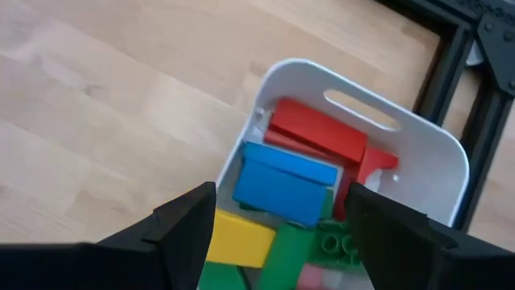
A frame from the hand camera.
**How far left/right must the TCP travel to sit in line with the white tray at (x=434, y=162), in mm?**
right 110 mm

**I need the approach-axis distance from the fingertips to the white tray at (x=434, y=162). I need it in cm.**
6.6 cm

